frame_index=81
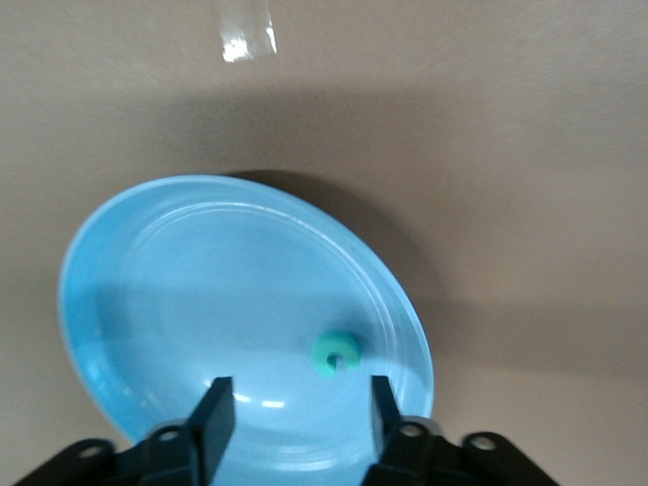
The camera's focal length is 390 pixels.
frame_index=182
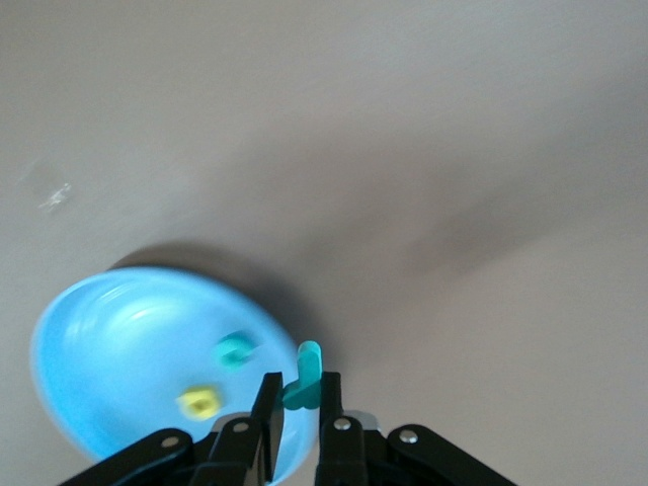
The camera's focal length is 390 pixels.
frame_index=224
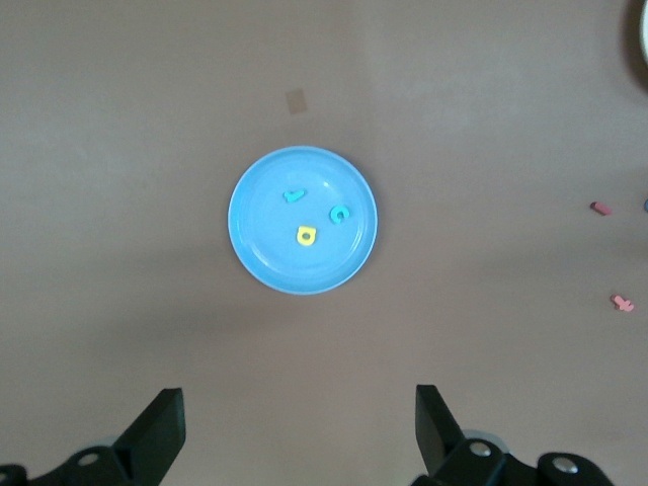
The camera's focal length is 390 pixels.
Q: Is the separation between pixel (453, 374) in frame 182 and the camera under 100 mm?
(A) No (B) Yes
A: (A) No
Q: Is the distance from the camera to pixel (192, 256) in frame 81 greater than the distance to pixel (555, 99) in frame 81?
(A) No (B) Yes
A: (B) Yes
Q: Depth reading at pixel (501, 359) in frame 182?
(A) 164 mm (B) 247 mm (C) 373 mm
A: (B) 247 mm
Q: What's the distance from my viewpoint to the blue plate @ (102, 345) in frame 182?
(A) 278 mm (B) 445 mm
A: (A) 278 mm
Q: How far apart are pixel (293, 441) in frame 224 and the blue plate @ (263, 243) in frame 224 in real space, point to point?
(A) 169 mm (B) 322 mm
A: (B) 322 mm
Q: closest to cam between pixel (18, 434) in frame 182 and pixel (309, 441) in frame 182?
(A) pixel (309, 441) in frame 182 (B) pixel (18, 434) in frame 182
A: (A) pixel (309, 441) in frame 182
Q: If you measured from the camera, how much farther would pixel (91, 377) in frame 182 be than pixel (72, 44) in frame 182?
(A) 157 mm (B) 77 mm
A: (B) 77 mm
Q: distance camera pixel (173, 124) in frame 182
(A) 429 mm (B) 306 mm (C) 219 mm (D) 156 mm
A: (C) 219 mm
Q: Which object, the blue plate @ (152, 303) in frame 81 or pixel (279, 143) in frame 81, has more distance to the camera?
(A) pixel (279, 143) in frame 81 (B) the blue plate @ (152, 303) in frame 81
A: (B) the blue plate @ (152, 303) in frame 81
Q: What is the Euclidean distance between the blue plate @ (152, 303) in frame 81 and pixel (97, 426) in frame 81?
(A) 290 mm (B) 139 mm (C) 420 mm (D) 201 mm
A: (B) 139 mm
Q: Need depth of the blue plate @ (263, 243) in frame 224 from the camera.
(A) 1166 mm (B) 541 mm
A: (B) 541 mm
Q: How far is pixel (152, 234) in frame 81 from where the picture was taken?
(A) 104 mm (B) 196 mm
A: (B) 196 mm
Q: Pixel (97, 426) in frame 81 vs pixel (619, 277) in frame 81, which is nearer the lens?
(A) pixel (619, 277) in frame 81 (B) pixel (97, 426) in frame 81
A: (A) pixel (619, 277) in frame 81
